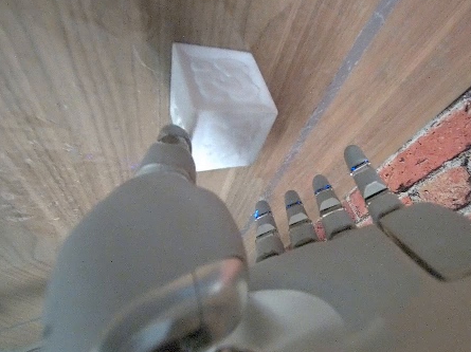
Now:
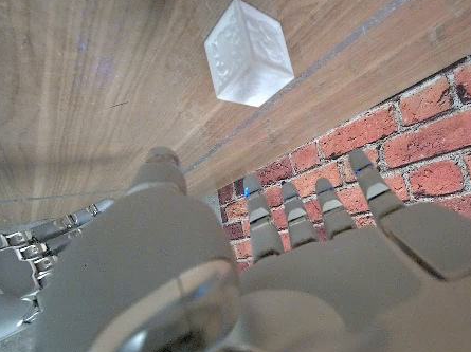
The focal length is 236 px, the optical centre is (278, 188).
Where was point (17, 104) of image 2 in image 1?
[31, 228]
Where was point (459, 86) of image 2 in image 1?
out of view
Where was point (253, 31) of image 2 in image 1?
[201, 72]
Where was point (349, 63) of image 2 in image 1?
[380, 70]
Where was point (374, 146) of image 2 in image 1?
[457, 162]
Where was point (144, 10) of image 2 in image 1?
[78, 99]
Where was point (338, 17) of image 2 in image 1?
[331, 13]
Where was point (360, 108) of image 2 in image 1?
[421, 120]
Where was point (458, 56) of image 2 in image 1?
out of view
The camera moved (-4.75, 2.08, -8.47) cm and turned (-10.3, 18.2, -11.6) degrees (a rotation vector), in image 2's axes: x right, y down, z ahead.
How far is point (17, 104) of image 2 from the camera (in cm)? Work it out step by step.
Same point in image 1: (31, 228)
Lens distortion: small, but non-square pixels can throw off triangulation
Estimated depth: about 22.4 cm
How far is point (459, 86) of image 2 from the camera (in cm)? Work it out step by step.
Same point in image 1: out of view, so can't triangulate
Estimated depth: about 42.2 cm
